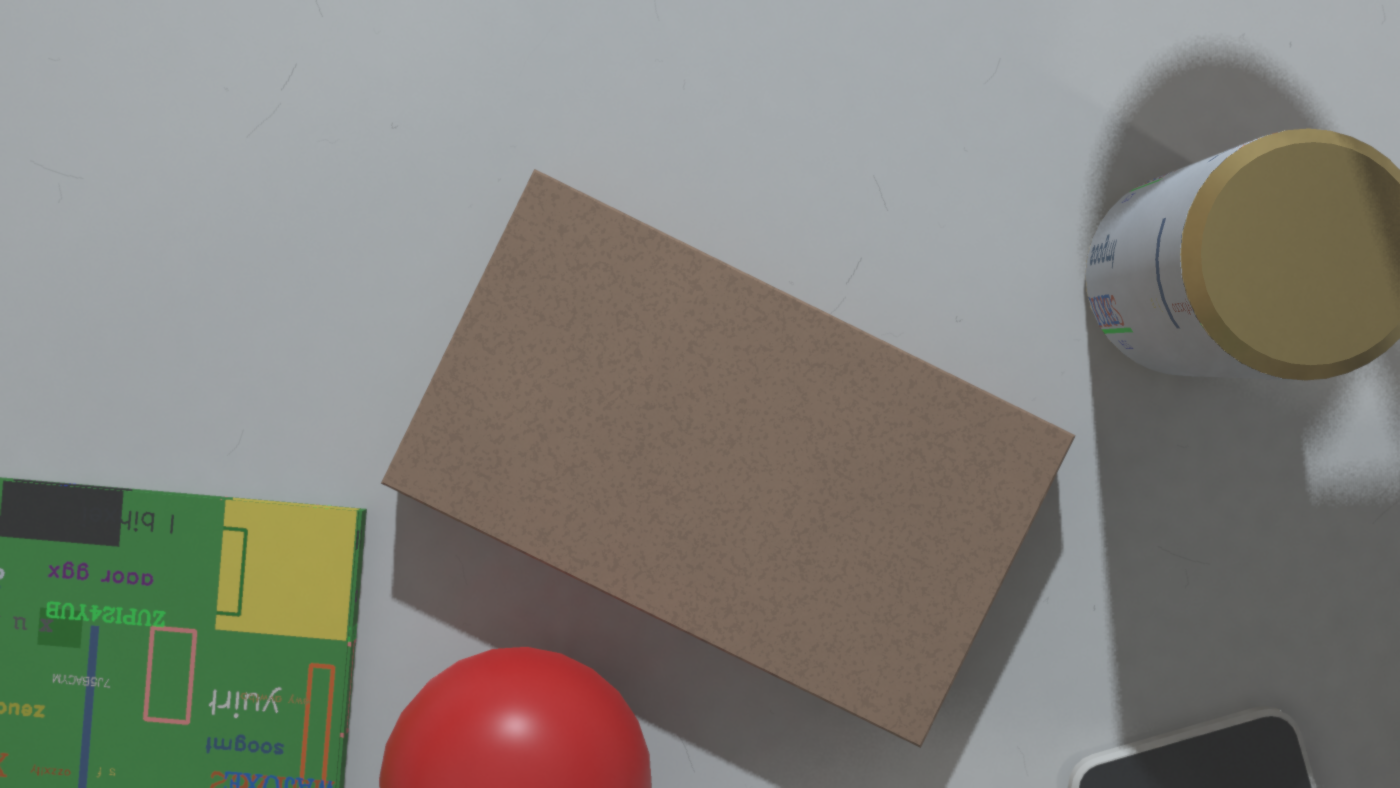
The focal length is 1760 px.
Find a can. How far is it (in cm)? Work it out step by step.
Pixel: (1255, 262)
Opposite edges: (1242, 144), (1242, 377)
Size in pixels = 377 - 144 = 233 px
Physical size ≈ 6.2 cm
Depth = focal length · physical size / size in pixels = 1760 · 6.2 / 233 = 46.8 cm
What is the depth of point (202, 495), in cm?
57.9
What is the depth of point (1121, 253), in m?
0.527
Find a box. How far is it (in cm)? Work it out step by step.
Pixel: (727, 458)
Opposite edges: (457, 326), (997, 590)
Size in pixels = √((997 - 457)² + (590 - 326)²) = 601 px
Physical size ≈ 18.7 cm
Depth = focal length · physical size / size in pixels = 1760 · 18.7 / 601 = 54.8 cm
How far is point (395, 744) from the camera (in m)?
0.527
